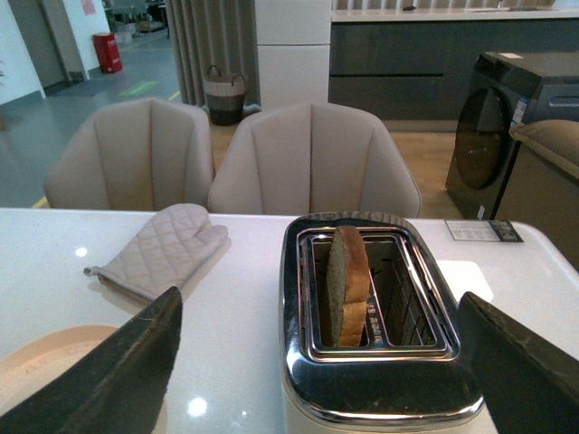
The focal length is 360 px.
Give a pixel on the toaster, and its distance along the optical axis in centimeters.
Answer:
(376, 361), 26.4 centimeters

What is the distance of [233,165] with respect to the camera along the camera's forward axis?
0.859 metres

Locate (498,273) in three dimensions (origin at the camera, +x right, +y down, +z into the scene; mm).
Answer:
(369, 93, 629)

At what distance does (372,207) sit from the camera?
884 millimetres

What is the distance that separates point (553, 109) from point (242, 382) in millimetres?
1733

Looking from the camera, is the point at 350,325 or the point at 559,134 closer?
the point at 350,325

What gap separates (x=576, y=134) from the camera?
1253mm

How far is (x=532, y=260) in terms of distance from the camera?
65.7 centimetres

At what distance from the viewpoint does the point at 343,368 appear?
0.858 feet

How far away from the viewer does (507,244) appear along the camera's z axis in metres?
0.698

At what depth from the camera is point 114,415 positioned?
0.222 ft

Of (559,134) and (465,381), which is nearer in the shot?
(465,381)

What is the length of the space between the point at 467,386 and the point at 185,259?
1.576 ft

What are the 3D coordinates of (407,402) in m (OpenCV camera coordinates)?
(0.079, 0.122, 0.240)

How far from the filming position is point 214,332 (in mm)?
526

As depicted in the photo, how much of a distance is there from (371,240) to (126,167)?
81.9 centimetres

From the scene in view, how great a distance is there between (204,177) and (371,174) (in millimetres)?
411

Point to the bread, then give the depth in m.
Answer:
(348, 284), 0.289 m
